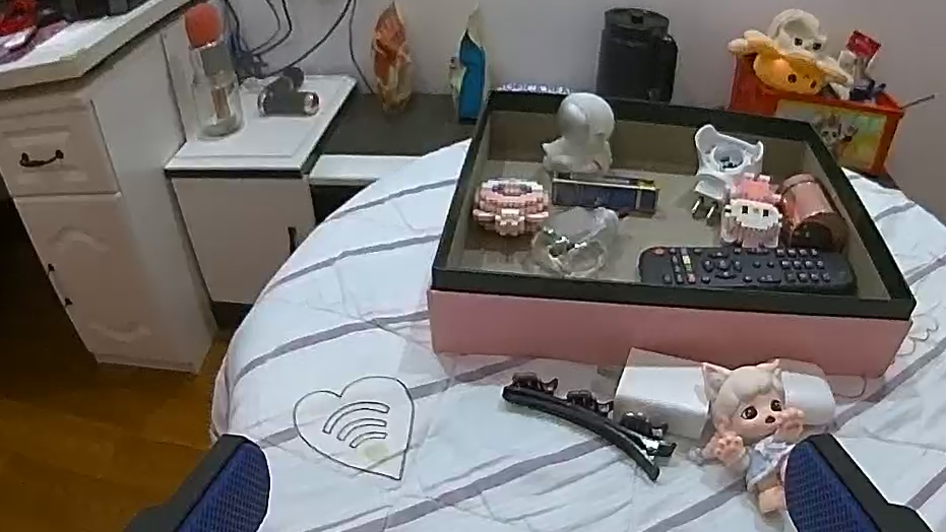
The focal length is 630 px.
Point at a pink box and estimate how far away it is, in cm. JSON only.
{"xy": [670, 329], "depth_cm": 33.5}
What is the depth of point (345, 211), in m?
0.471
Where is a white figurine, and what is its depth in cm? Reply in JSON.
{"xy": [580, 132], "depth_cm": 46.9}
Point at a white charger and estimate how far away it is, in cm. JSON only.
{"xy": [653, 394], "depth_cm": 31.6}
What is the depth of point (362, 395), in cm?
32.9
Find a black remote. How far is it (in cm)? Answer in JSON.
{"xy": [746, 269], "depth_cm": 39.7}
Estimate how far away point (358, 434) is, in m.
0.309
